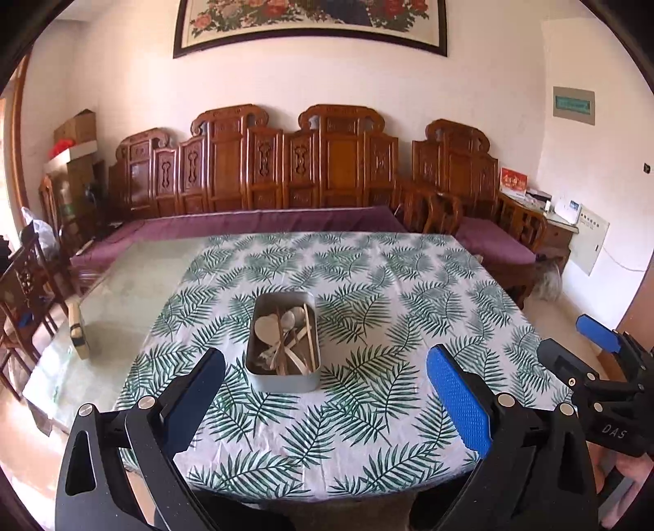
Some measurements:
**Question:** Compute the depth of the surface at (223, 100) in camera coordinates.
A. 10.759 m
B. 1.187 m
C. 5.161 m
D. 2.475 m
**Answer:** B. 1.187 m

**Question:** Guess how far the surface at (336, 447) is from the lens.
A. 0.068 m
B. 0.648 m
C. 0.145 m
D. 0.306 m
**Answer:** D. 0.306 m

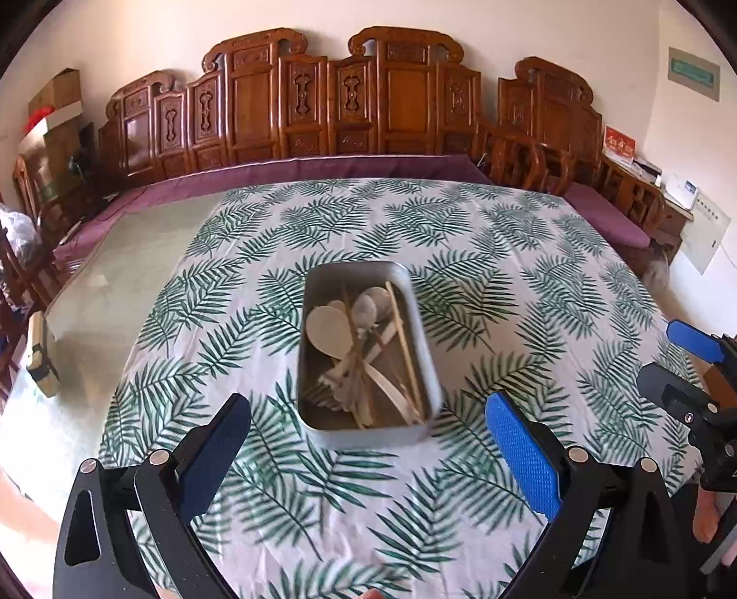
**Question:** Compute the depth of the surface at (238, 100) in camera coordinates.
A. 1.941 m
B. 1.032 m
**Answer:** B. 1.032 m

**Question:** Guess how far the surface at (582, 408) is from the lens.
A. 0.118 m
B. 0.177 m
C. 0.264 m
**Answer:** C. 0.264 m

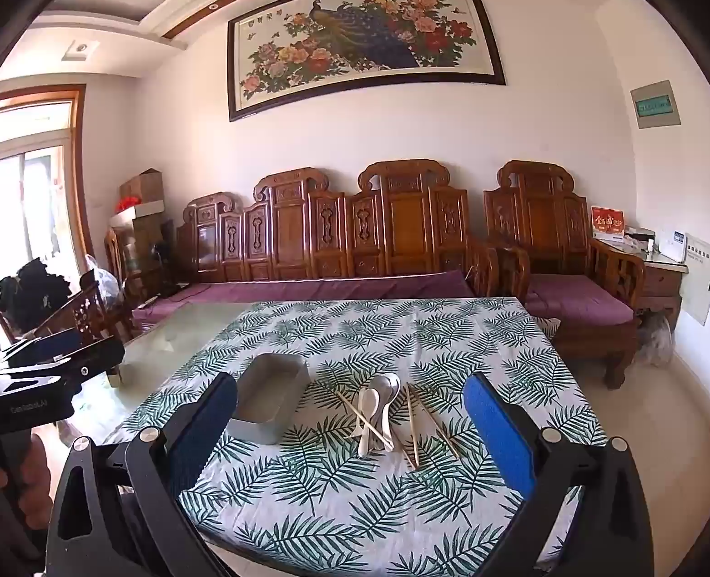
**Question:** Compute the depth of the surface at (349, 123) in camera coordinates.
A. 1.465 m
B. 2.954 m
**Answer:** A. 1.465 m

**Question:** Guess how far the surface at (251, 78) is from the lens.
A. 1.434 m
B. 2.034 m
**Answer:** A. 1.434 m

